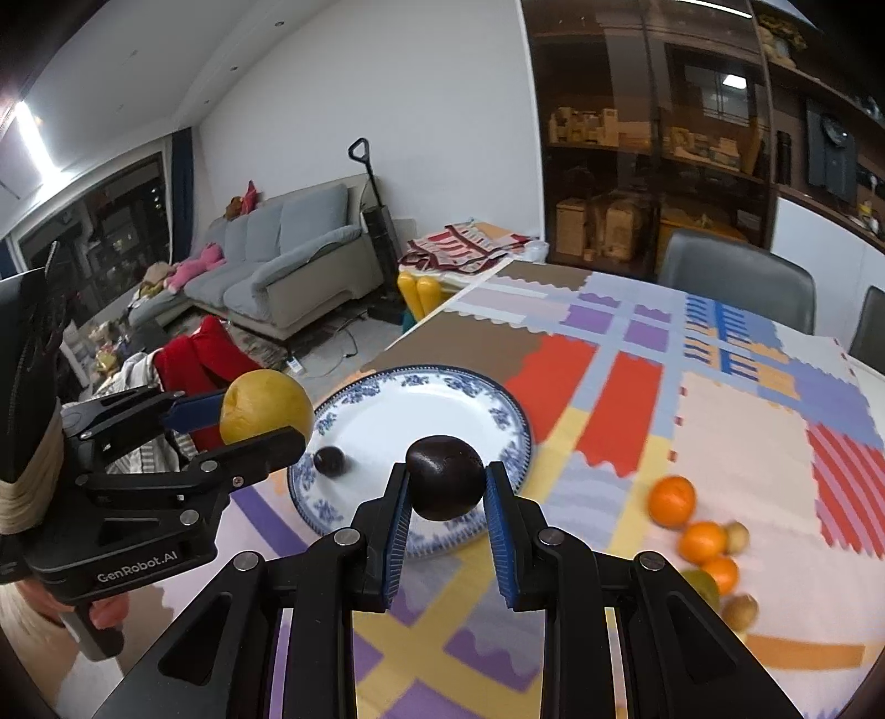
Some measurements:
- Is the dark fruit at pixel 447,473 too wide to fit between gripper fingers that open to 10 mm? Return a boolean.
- True
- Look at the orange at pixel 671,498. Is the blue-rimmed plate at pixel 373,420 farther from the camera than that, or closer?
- Farther
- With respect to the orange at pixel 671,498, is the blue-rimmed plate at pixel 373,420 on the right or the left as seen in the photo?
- Left
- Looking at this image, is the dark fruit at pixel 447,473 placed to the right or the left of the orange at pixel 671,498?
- Left
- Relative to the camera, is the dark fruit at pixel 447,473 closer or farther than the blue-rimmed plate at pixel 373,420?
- Closer
